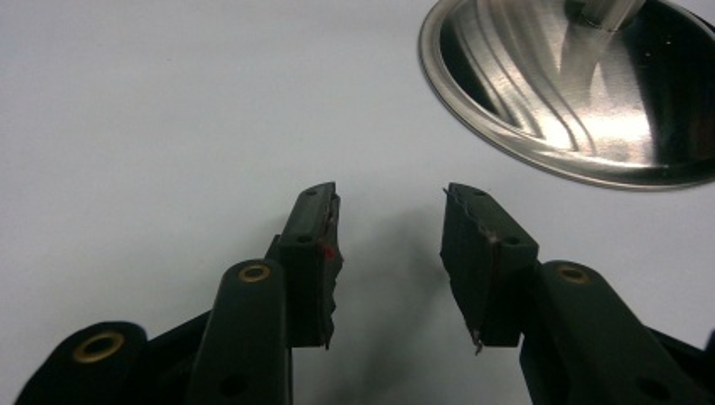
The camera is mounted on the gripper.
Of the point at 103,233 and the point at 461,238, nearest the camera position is the point at 461,238.
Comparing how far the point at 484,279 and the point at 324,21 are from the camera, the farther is the point at 324,21.
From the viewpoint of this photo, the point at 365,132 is 143 millimeters away.
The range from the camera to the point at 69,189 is 129 millimeters.
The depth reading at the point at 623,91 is 149 millimeters.
